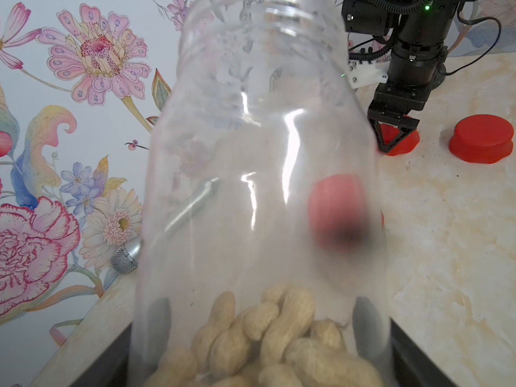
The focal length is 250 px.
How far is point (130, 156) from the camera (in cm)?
46.1
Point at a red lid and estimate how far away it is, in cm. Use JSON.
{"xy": [480, 143], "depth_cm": 34.8}
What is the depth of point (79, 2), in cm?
37.4
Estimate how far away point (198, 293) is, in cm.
10.9
